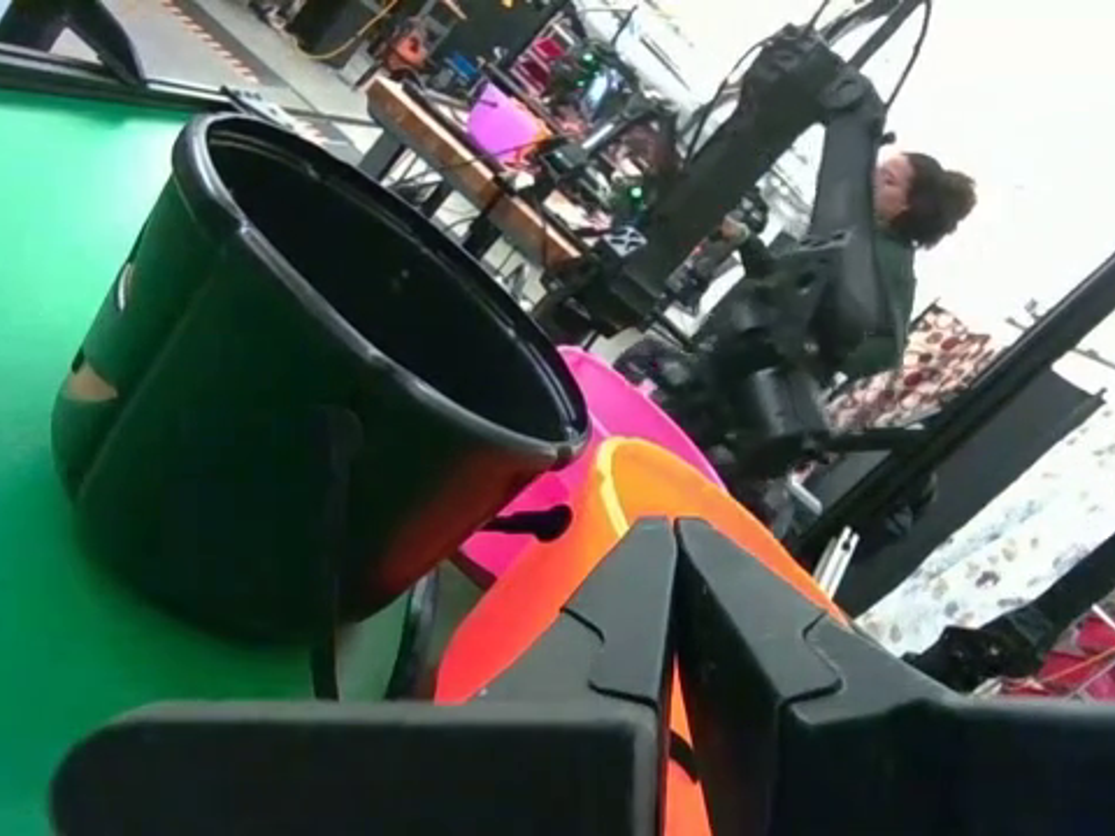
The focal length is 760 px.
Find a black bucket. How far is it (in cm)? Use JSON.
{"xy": [319, 405], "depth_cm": 21.8}
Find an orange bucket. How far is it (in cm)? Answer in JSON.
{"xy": [639, 486], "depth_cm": 35.0}
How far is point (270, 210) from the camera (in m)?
0.320
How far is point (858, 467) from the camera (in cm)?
85.0
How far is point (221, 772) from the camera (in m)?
0.035
